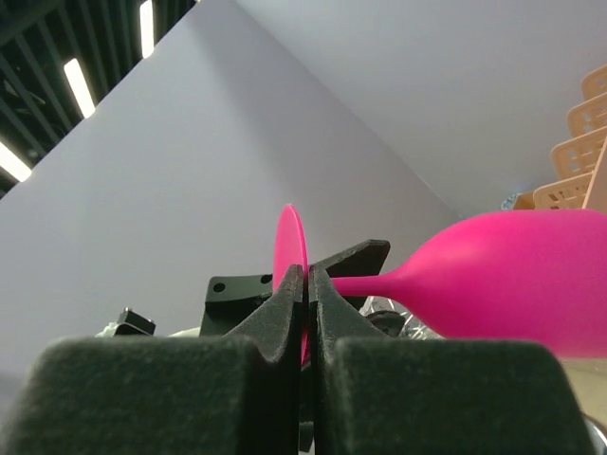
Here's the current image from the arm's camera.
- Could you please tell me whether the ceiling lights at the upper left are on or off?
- The ceiling lights are on.
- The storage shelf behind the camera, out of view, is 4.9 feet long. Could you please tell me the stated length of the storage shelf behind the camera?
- 4.9 feet
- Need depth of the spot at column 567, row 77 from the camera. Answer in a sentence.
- The spot at column 567, row 77 has a depth from the camera of 0.59 m.
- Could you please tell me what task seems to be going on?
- Handling a bright pink utensil-like item
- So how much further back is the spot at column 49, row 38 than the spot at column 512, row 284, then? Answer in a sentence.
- Seen from the camera, the spot at column 49, row 38 lies further off than the spot at column 512, row 284 by about 1.97 m.
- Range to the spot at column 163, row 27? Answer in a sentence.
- In this image, the depth of the spot at column 163, row 27 is roughly 2.95 m.
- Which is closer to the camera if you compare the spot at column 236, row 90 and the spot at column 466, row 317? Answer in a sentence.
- Of the spot at column 236, row 90 and the spot at column 466, row 317, the lower depth value goes to the spot at column 466, row 317.
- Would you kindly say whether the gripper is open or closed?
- The gripper's dark fingers appear to be closed, with their tips together.
